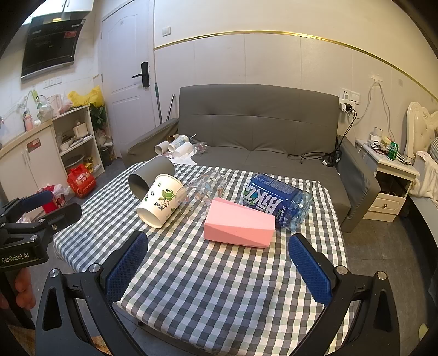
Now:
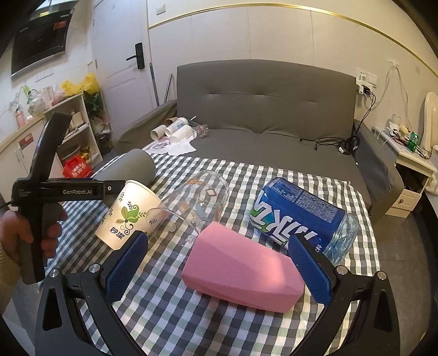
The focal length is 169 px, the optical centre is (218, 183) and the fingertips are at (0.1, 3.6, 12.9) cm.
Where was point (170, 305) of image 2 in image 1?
[193, 252]
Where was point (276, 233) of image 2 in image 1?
[259, 204]
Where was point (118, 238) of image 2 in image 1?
[159, 209]
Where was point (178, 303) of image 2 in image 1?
[199, 250]
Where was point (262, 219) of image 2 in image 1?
[250, 196]
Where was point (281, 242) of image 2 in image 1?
[262, 209]
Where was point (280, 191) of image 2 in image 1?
[260, 179]
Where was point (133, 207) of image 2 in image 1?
[169, 191]
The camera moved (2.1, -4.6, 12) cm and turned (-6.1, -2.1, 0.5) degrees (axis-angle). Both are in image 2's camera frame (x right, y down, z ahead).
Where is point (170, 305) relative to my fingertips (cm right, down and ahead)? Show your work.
In image 1: (193, 252)
Lens distortion: too large to triangulate
Depth by eye ≈ 13.6 cm
Right of the camera ≈ -4.9 cm
Down from the camera ≈ 12.5 cm
Offset = (right, down, depth) - fingertips = (-4.9, 12.5, 13.6) - (0.1, 3.6, 12.9) = (-5.0, 8.9, 0.7) cm
Would the fingertips close on that exact spot? no
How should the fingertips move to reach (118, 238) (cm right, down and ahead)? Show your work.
In image 1: (159, 209)
Lens distortion: too large to triangulate
Depth by eye ≈ 15.1 cm
Right of the camera ≈ -10.8 cm
Down from the camera ≈ 5.8 cm
Offset = (right, down, depth) - fingertips = (-10.8, 5.8, 15.1) - (0.1, 3.6, 12.9) = (-10.9, 2.2, 2.2) cm
Would the fingertips close on that exact spot? no
